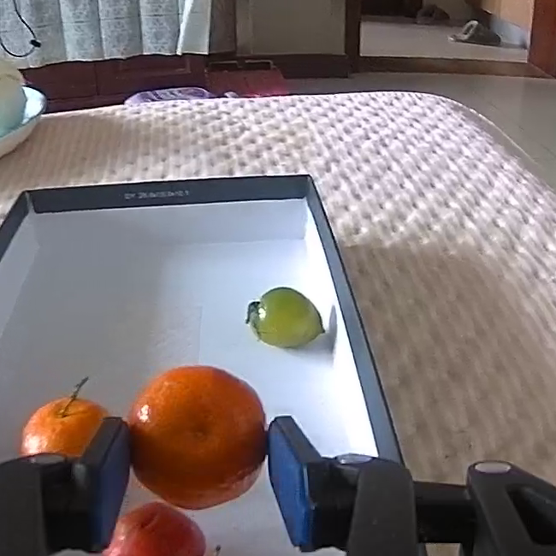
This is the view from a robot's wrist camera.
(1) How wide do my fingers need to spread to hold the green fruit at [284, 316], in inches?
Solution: About 1.2 in, judging by the image.
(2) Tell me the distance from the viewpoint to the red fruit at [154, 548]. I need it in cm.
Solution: Roughly 18.0 cm from the viewpoint.
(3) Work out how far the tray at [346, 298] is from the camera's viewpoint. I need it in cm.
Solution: The tray at [346, 298] sits about 26.2 cm away.
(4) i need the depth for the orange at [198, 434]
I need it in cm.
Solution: I'd say 13.4 cm.
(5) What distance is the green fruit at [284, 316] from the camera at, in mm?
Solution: Somewhere near 282 mm.
